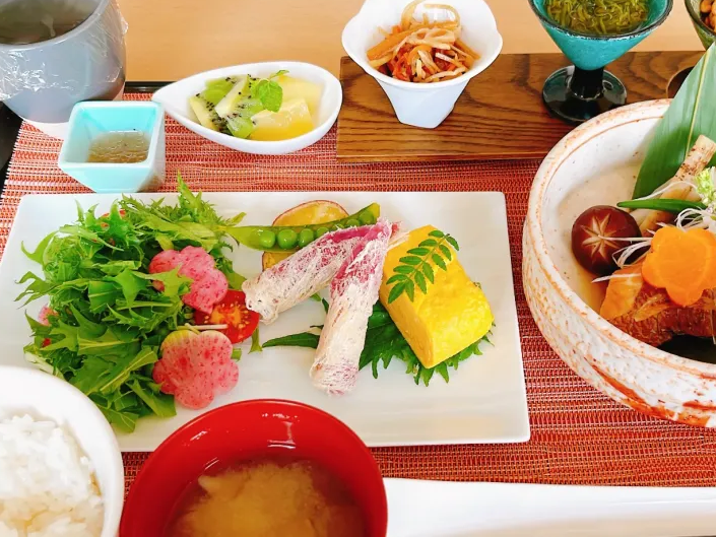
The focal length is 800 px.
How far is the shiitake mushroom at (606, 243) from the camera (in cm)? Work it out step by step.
Edges: (624, 210), (582, 268)
Real size ≈ 3.3 cm
Size in the image = √((624 - 582)² + (268 - 210)²) = 72 px
Depth = focal length · real size / size in the image = 800 · 3.3 / 72 = 36.7 cm
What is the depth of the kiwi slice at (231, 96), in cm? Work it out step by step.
Edges: (249, 76), (217, 114)
Real size ≈ 2.9 cm
Size in the image = √((249 - 217)² + (114 - 76)²) = 50 px
Depth = focal length · real size / size in the image = 800 · 2.9 / 50 = 46.4 cm
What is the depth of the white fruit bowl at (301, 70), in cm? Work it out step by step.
Edges: (152, 97), (342, 97)
Real size ≈ 11.2 cm
Size in the image = 342 - 152 = 190 px
Depth = focal length · real size / size in the image = 800 · 11.2 / 190 = 47.2 cm
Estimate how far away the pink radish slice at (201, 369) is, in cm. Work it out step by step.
Edges: (152, 371), (239, 372)
Real size ≈ 4.0 cm
Size in the image = √((239 - 152)² + (372 - 371)²) = 87 px
Depth = focal length · real size / size in the image = 800 · 4.0 / 87 = 36.8 cm
